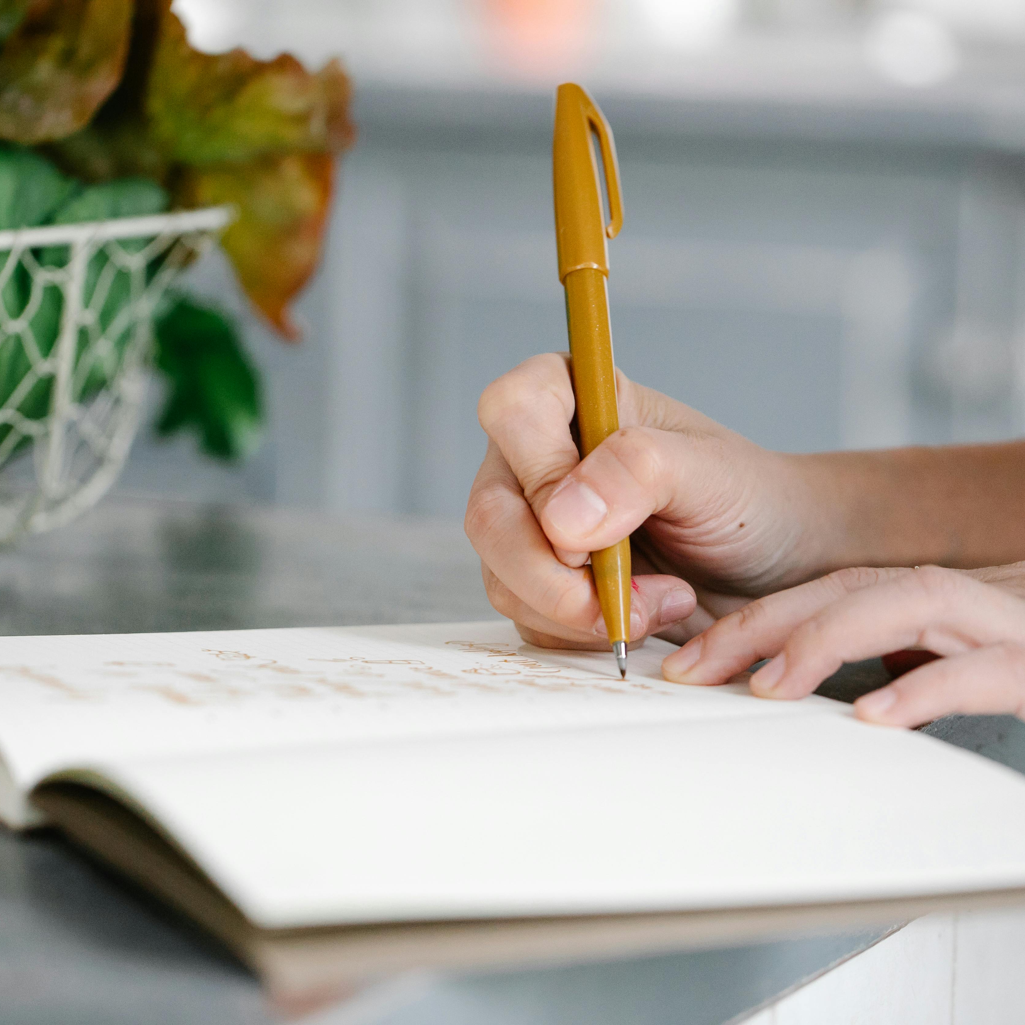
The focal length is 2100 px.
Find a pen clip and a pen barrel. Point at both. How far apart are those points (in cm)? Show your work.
Pen clip: at (607, 163), depth ≈ 56.2 cm
Pen barrel: at (598, 424), depth ≈ 53.8 cm
Difference in the image plane ≈ 7.1 cm
Depth difference = 56.2 - 53.8 = 2.4 cm
Straight-line distance = √(difference in the image plane² + depth difference²) = √(7.1² + 2.4²) = 7.5 cm
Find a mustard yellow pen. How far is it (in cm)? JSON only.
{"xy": [589, 312], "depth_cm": 53.7}
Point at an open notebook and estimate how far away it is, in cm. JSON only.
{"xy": [470, 789], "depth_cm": 39.2}
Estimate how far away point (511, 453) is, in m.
0.547
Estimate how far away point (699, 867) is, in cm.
37.3
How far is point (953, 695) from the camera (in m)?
0.454
